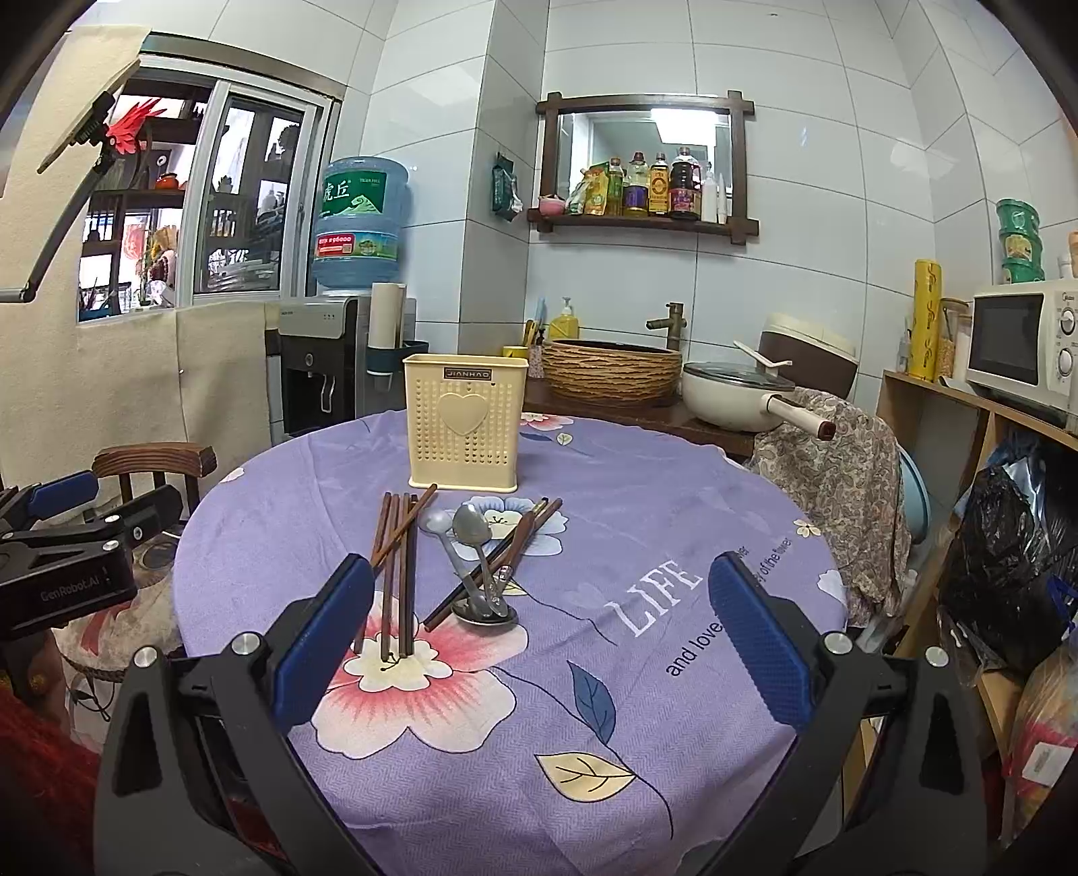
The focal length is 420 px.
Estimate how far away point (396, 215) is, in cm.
101.1
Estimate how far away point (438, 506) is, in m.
0.448
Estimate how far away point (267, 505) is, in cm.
39.5
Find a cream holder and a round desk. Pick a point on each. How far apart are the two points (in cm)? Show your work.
Cream holder: at (465, 420), depth ≈ 46.8 cm
Round desk: at (674, 511), depth ≈ 45.2 cm
Difference in the image plane ≈ 25.9 cm
Depth difference = 46.8 - 45.2 = 1.6 cm
Distance = √(difference in the image plane² + depth difference²) = √(25.9² + 1.6²) = 25.9 cm
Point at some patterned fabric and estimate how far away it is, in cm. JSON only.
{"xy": [841, 486], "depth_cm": 74.0}
